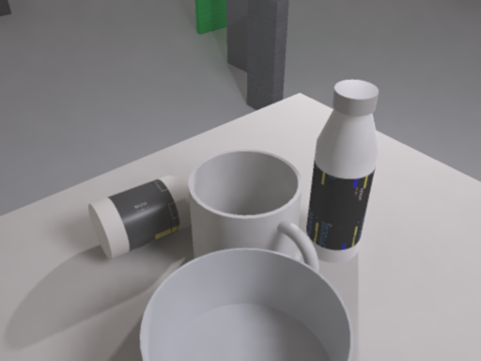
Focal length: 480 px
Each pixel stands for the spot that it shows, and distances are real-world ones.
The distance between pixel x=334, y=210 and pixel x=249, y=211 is 9.4 cm.
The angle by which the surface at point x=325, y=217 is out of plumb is 0°.
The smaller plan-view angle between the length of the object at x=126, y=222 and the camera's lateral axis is 33°.
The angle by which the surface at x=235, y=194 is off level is 90°.
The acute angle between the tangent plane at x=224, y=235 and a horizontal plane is 90°.
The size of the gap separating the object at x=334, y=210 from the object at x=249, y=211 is 1.0 cm.
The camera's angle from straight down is 53°.
